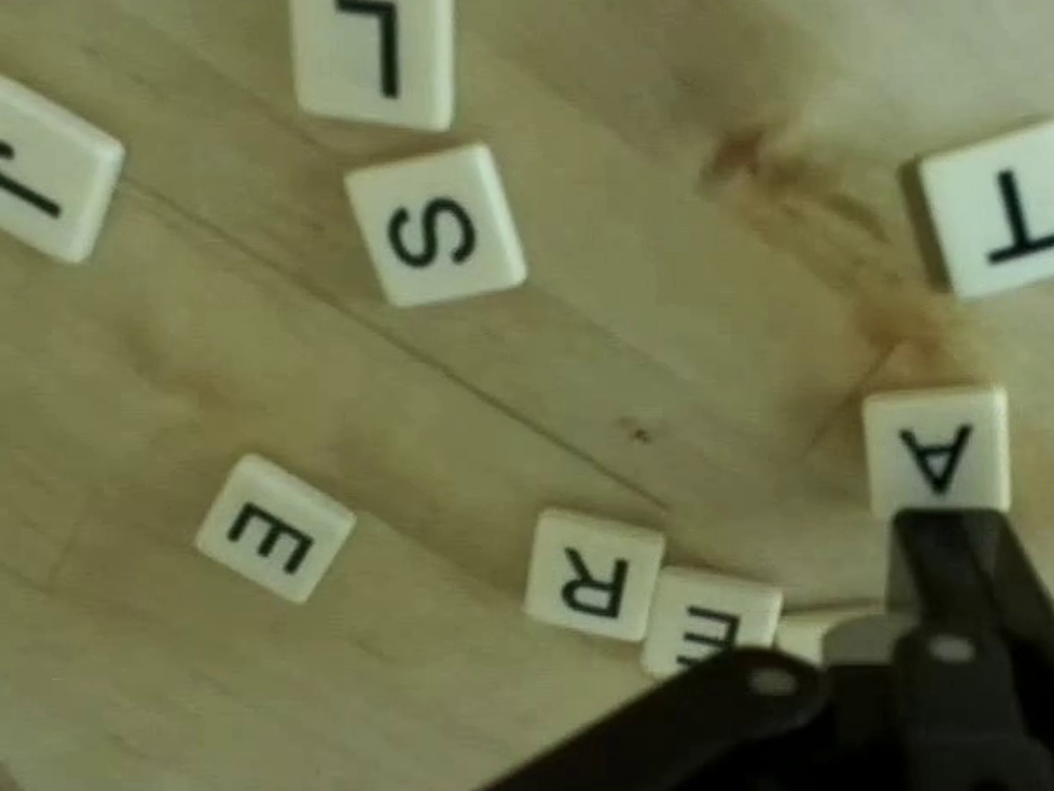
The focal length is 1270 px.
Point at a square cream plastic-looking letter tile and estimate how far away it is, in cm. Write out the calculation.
Location: (600, 557)
Edge pixels: (531, 561), (654, 589)
Span in pixels = sqrt((654 - 531)^2 + (589 - 561)^2) = 126 px
True span ≈ 1.9 cm
Depth = focal length * true span / span in pixels = 1270 * 1.9 / 126 = 19.2 cm
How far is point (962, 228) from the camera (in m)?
0.16
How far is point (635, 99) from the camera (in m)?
0.16
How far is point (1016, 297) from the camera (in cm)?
16.4
